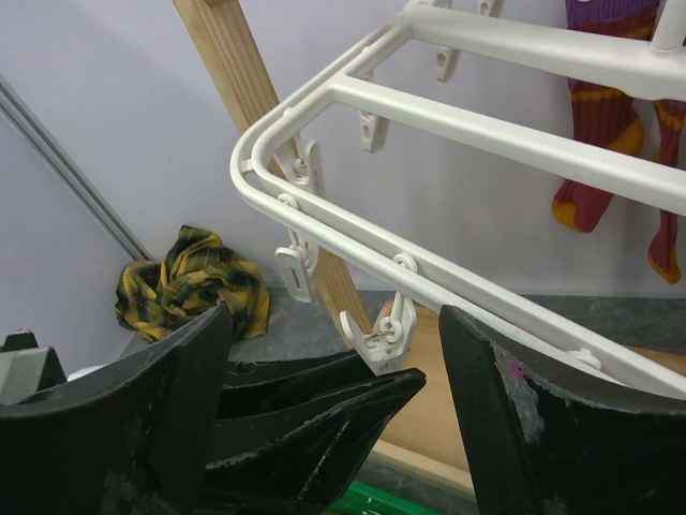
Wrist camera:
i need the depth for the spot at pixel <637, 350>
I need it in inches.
20.9
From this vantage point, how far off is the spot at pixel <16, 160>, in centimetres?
76.9
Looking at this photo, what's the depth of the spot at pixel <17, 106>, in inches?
29.6
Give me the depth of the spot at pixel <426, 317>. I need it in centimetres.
67.5
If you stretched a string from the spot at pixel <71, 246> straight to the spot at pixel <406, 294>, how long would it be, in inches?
35.7
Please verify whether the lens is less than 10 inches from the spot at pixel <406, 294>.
yes
